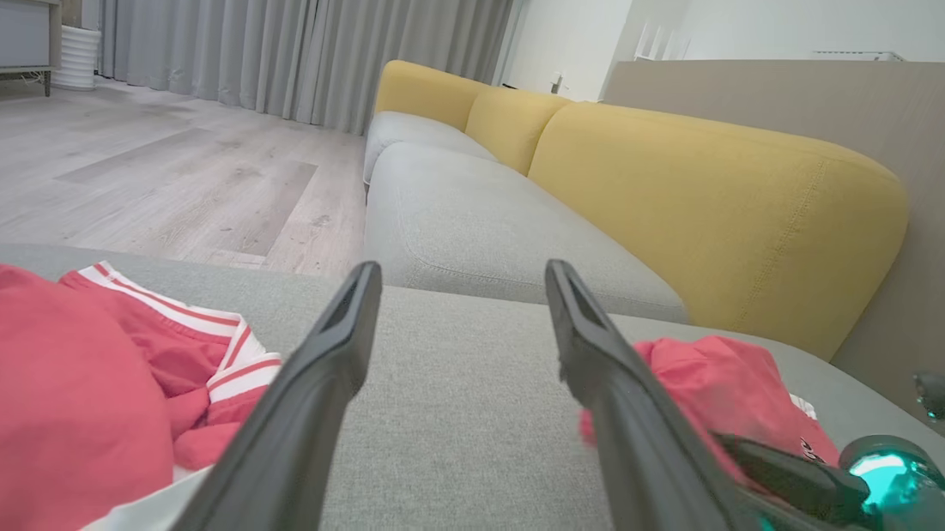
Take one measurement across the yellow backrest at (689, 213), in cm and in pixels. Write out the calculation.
True size ≈ 109.3 cm
Edge pixels: (529, 171), (890, 267)
Apparent size = √((890 - 529)² + (267 - 171)²) = 374 px
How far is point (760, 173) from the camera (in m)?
0.753
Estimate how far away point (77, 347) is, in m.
0.186
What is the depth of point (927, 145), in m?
0.750
